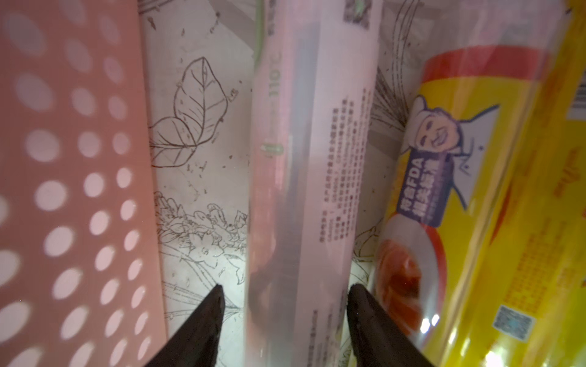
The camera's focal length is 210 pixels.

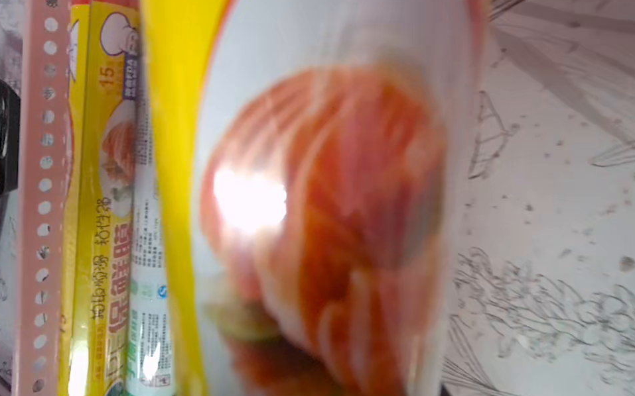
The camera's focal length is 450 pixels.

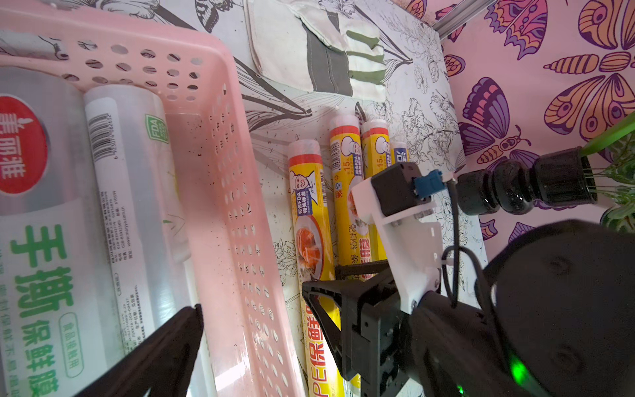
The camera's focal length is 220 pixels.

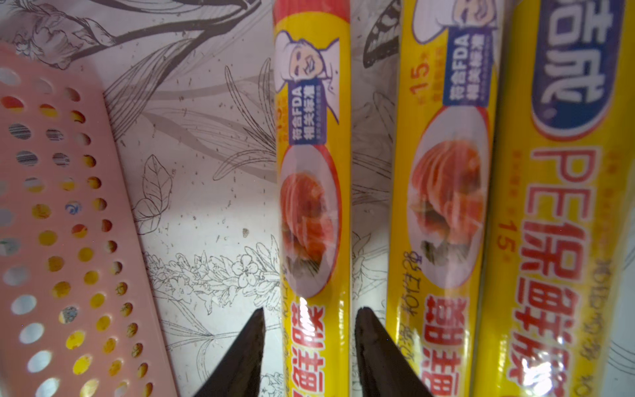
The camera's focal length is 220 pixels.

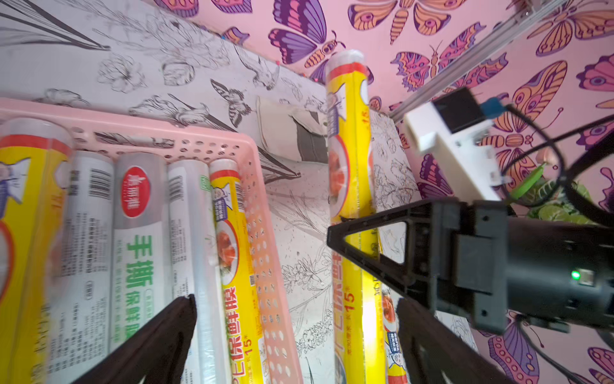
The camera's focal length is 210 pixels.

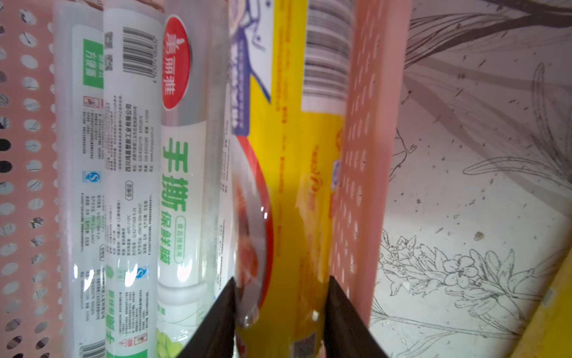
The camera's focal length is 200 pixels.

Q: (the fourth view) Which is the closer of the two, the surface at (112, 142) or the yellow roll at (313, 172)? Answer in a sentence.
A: The yellow roll at (313, 172) is closer to the camera.
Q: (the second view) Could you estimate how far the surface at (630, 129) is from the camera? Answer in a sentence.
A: It's about 19.4 centimetres away.
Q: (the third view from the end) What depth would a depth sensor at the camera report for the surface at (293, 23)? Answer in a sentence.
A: I'd estimate 9.9 centimetres.
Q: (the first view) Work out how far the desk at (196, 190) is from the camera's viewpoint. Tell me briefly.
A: Somewhere near 12.0 centimetres.
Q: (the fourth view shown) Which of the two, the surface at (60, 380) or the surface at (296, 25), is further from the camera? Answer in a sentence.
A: The surface at (60, 380) sits farther back.
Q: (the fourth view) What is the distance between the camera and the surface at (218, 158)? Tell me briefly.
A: Around 15.8 centimetres.
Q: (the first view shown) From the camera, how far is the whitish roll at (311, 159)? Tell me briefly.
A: Approximately 6.5 centimetres.
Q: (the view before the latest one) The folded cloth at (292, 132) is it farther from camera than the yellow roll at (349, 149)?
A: Yes
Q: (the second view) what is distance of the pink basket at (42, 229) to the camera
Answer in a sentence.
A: It's 31.0 centimetres away.
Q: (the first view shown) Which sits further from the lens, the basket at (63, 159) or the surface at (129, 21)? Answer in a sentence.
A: The farther one is the surface at (129, 21).
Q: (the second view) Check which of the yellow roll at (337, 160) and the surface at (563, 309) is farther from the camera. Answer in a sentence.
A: The surface at (563, 309) is the farther one.
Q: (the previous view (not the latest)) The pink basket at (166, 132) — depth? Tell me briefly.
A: Somewhere near 22.6 centimetres.
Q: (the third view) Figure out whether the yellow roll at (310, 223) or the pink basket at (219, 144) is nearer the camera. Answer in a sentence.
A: The pink basket is closer.
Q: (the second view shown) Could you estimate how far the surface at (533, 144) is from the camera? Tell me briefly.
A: 21.3 centimetres.
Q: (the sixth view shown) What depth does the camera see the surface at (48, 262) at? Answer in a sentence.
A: I'd estimate 17.4 centimetres.
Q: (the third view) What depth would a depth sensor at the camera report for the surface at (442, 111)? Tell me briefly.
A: Estimated at 52.0 centimetres.
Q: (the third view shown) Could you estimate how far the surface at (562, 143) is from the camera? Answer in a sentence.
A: I'd say 44.4 centimetres.
